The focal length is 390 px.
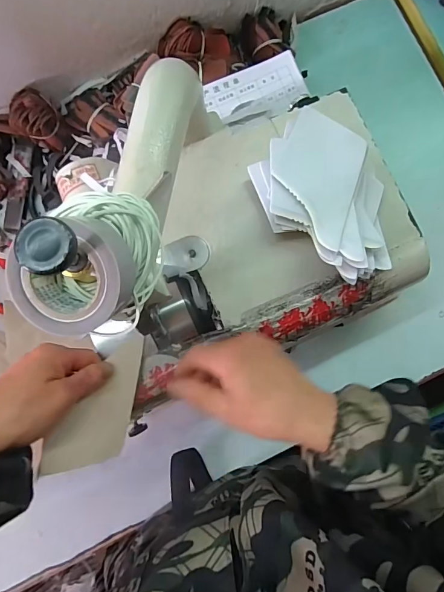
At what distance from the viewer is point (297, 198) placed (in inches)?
13.46

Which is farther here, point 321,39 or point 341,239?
point 321,39

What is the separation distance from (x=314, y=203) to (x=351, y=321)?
9.04 inches

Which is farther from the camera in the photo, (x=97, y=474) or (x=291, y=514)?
(x=97, y=474)

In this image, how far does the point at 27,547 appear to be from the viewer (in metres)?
0.507

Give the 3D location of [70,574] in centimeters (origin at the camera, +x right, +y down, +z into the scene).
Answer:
(-35.4, 65.2, 94.2)

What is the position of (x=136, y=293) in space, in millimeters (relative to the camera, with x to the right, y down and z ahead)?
(-43, -2, 200)

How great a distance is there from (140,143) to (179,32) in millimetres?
302

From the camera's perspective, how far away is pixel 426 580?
243 millimetres

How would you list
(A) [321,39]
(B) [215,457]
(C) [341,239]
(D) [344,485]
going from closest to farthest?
(D) [344,485]
(C) [341,239]
(B) [215,457]
(A) [321,39]

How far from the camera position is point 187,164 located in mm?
386

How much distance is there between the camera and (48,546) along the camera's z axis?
50.5 cm

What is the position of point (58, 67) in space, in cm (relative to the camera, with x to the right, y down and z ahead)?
(-19.7, -27.8, 46.6)

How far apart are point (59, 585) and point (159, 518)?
694mm

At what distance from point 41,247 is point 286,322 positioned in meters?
0.268

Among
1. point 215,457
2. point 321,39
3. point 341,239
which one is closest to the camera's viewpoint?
point 341,239

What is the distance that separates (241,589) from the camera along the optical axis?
0.288 metres

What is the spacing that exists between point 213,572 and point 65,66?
0.551m

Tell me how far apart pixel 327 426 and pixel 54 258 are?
22.4cm

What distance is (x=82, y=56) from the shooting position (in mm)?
467

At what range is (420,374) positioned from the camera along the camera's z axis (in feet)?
1.674

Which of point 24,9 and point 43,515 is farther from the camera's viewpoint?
point 43,515

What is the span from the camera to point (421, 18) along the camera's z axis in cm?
55.6
